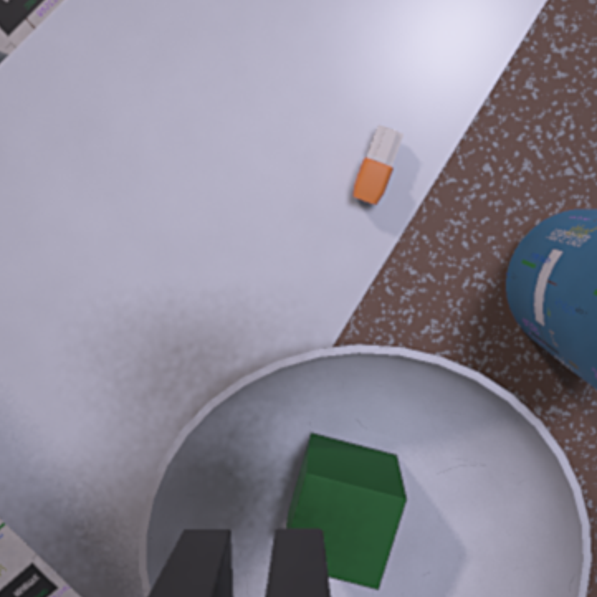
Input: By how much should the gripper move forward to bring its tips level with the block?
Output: 5.2 inches more.
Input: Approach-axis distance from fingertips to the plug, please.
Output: The plug: 6.6 inches.
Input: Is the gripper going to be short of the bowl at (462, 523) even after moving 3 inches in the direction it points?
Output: Yes
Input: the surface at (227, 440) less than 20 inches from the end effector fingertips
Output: Yes
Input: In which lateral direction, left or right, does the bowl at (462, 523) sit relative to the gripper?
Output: That's right.
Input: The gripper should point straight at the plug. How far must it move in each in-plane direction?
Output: Correction is 1.4 inches to the right and 3.1 inches up.
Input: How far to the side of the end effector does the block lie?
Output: I'd say 0.9 inches to the right.
